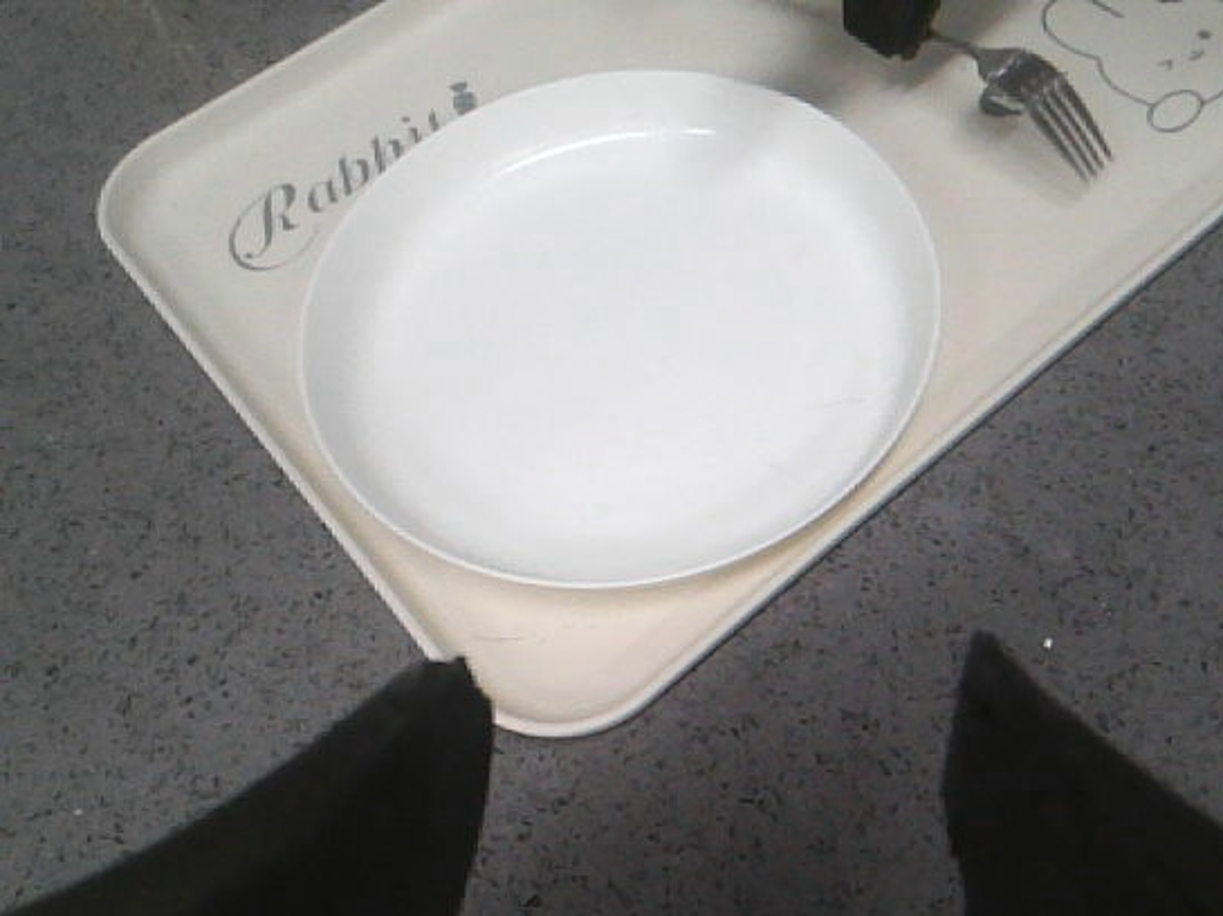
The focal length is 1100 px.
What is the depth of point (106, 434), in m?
0.335
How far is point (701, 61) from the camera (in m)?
0.394
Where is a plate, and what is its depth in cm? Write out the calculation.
Position in the image: (622, 324)
Endpoints: (304, 330), (936, 330)
Apparent size = 936 − 304 = 632 px
Actual size ≈ 18.3 cm
Depth = focal length × actual size / apparent size = 1100 × 18.3 / 632 = 31.9 cm
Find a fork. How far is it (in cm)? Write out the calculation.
Position in the image: (1022, 79)
Endpoints: (1007, 115), (1044, 60)
Apparent size = √((1044 − 1007)² + (115 − 60)²) = 66 px
Actual size ≈ 2.1 cm
Depth = focal length × actual size / apparent size = 1100 × 2.1 / 66 = 35.0 cm
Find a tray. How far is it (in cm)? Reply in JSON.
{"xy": [218, 212], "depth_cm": 37.5}
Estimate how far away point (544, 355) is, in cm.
33.2
